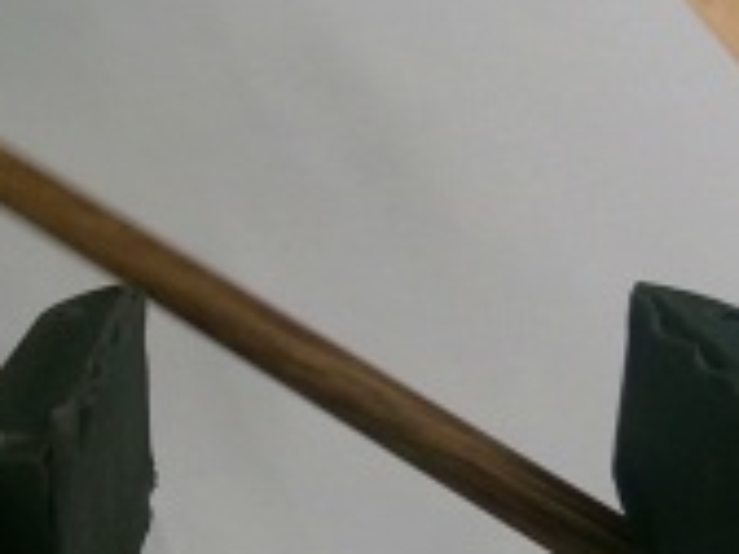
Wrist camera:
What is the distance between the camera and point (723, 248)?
32.7 cm

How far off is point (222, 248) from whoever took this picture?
26.9 cm

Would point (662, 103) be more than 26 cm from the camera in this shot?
Yes

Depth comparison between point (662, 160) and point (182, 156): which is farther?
Point (662, 160)

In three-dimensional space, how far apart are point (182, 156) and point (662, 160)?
16.7 cm

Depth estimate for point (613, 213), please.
32.0 cm

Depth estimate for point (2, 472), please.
6.8 cm

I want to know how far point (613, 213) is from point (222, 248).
13.2 cm

